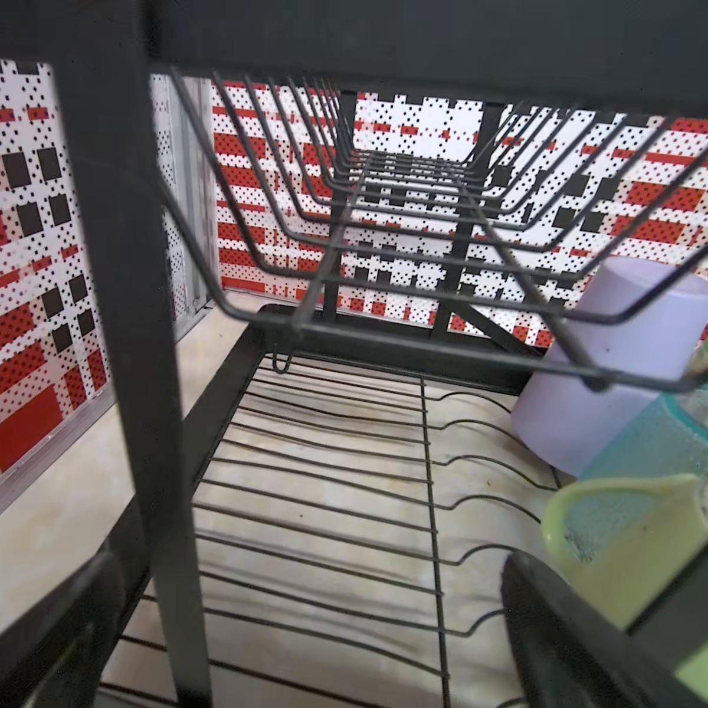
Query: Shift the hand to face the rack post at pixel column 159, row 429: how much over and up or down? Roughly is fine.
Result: Left by 0.03 m, up by 0.04 m
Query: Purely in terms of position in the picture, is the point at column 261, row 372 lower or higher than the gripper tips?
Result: Higher
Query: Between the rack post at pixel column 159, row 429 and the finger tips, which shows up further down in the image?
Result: The finger tips
